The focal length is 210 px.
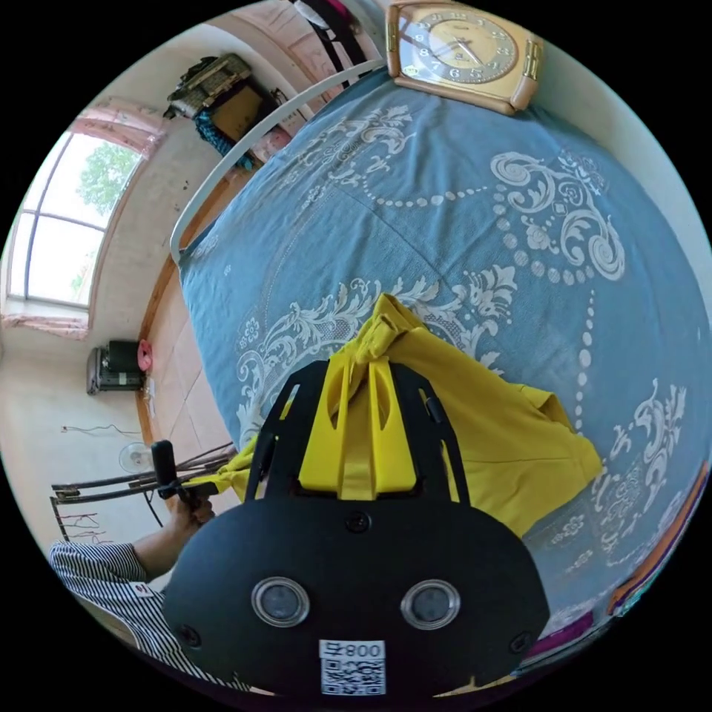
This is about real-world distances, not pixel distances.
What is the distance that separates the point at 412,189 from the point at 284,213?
35.1cm

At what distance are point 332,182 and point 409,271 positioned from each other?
349 mm

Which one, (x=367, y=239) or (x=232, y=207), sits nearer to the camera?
(x=367, y=239)

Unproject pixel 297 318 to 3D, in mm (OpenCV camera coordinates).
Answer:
(-132, -97, 430)

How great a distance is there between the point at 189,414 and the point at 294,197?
8.526ft

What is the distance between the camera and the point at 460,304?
309 millimetres

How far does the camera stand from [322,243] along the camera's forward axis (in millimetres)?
416

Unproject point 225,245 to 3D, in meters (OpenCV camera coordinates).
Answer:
(-0.471, -0.415, 0.576)

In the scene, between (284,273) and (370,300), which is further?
(284,273)

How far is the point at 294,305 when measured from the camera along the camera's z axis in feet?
1.43

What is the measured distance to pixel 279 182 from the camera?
1.633 ft

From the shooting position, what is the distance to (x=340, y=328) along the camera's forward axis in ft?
1.28

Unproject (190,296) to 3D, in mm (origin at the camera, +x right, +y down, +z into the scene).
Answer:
(-660, -264, 638)

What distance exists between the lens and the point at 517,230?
0.867 ft

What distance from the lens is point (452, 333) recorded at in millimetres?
313

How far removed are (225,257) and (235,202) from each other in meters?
0.28

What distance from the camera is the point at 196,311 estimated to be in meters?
0.61

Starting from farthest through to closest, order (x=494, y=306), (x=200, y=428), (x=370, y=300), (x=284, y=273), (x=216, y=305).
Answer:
(x=200, y=428), (x=216, y=305), (x=284, y=273), (x=370, y=300), (x=494, y=306)

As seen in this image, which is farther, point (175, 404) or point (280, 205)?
point (175, 404)

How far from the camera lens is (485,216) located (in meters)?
0.29

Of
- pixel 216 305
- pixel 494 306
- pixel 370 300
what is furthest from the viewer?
pixel 216 305

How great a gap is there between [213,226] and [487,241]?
98.2cm

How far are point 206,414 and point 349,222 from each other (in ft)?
7.30
